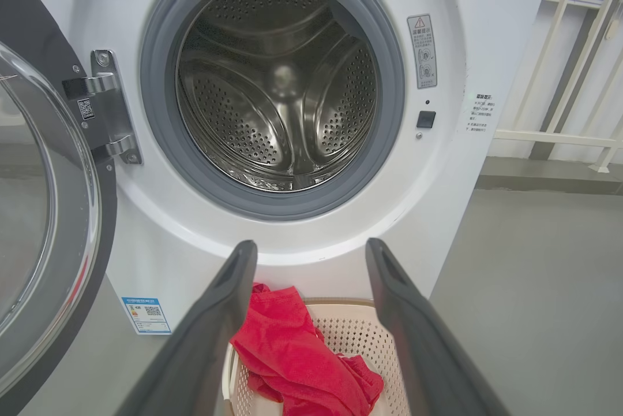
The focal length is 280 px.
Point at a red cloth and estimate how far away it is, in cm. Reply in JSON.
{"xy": [324, 383], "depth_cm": 40.5}
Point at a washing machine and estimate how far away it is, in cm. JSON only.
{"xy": [173, 129], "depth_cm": 36.8}
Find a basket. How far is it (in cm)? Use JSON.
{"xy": [347, 322], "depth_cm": 51.9}
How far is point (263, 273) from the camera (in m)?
0.474
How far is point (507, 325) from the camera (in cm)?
63.6
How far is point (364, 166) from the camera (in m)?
0.403
